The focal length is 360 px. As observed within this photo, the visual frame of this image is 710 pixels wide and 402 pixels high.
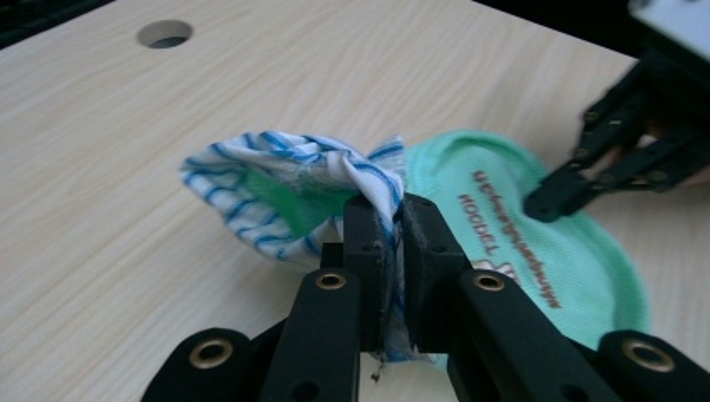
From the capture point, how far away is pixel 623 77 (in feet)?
0.665

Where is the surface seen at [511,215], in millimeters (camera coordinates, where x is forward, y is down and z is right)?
(242, 9, 104)

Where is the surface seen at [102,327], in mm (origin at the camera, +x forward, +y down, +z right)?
(185, 65, -130)

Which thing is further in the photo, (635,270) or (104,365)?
(635,270)

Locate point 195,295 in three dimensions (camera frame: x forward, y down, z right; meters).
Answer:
(0.197, 0.051, -0.087)

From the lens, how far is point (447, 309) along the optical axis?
0.249 feet

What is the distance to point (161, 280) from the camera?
0.201 metres

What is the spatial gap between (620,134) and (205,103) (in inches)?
11.10

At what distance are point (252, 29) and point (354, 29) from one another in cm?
9.9

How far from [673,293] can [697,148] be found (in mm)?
93

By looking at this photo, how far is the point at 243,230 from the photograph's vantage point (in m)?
0.143

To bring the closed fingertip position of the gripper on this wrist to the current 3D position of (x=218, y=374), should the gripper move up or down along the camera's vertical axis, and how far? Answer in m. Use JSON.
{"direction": "down", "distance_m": 0.018}

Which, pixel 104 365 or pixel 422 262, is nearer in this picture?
pixel 422 262

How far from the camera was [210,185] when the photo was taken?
143 millimetres

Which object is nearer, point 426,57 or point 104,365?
point 104,365

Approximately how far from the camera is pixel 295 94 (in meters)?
0.297

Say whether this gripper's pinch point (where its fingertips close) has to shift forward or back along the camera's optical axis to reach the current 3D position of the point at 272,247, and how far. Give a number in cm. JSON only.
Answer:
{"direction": "forward", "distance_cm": 2.3}

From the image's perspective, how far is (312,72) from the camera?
1.035ft

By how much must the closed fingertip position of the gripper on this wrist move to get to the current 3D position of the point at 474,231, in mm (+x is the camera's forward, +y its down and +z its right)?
(119, 12, 67)

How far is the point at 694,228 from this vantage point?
244 millimetres

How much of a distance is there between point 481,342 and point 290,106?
0.260 m

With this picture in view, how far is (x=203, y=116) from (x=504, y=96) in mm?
249

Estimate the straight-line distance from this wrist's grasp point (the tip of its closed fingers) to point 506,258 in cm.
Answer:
14.0

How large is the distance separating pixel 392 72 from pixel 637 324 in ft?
0.824

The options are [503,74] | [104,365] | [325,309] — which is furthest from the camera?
[503,74]

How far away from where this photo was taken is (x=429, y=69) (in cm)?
32.8

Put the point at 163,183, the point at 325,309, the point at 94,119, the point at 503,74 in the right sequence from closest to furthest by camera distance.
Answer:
the point at 325,309 < the point at 163,183 < the point at 94,119 < the point at 503,74
